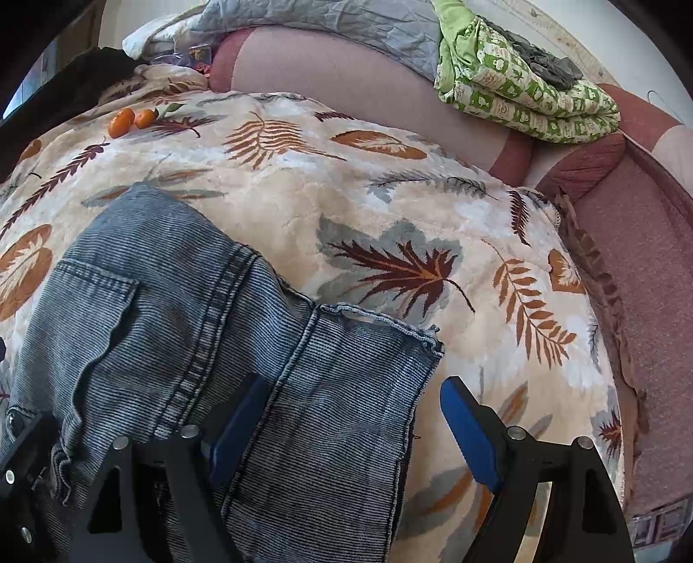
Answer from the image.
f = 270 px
> Can you tell me which is farther away, pixel [237, 384] or pixel [494, 231]?
Pixel [494, 231]
> I'm wondering how far pixel [383, 499] is from pixel [237, 384].
8.1 cm
> Camera-to-pixel [454, 252] range?
24.7 cm
